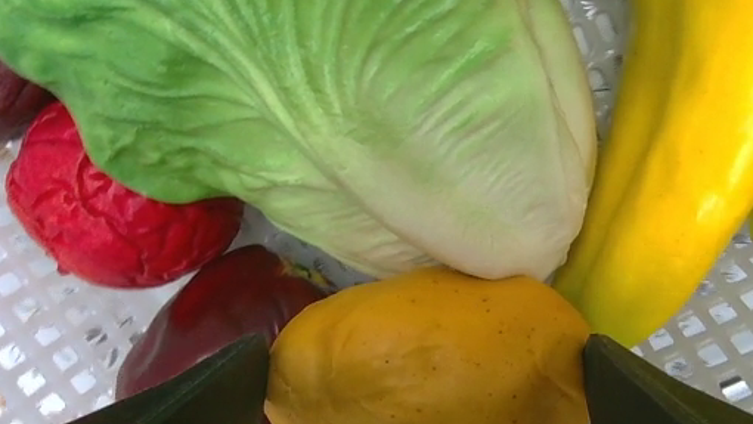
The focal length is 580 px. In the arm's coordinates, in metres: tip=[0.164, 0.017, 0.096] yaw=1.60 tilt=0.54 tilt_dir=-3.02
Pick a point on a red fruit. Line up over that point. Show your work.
Red fruit: pixel (114, 238)
Where the gripper would land: (426, 349)
Error right in the picture ≈ -0.090 m
Error up in the picture ≈ 0.024 m
Picture right, in the arm's axes = (cos(yaw), sin(yaw)) = (cos(1.60), sin(1.60)) = (-0.029, 1.000)
Picture up, in the arm's axes = (-sin(yaw), cos(yaw)) = (-1.000, -0.029)
Move = error right · picture right + error up · picture up = -0.090 · (-0.029, 1.000) + 0.024 · (-1.000, -0.029) = (-0.021, -0.091) m
Goal = tip + move = (0.164, 0.017) + (-0.021, -0.091) = (0.143, -0.074) m
Distance to move = √((-0.021)² + (-0.091)²) = 0.093 m
Already lined up (within 0.02 m)? 0.093 ≥ 0.02, so no
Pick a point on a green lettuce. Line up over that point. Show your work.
Green lettuce: pixel (366, 76)
Where the gripper would land: (426, 349)
Error right in the picture ≈ -0.010 m
Error up in the picture ≈ 0.067 m
Picture right, in the arm's axes = (cos(yaw), sin(yaw)) = (cos(1.60), sin(1.60)) = (-0.029, 1.000)
Picture up, in the arm's axes = (-sin(yaw), cos(yaw)) = (-1.000, -0.029)
Move = error right · picture right + error up · picture up = -0.010 · (-0.029, 1.000) + 0.067 · (-1.000, -0.029) = (-0.067, -0.012) m
Goal = tip + move = (0.164, 0.017) + (-0.067, -0.012) = (0.097, 0.005) m
Distance to move = √((-0.067)² + (-0.012)²) = 0.068 m
Already lined up (within 0.02 m)? 0.068 ≥ 0.02, so no
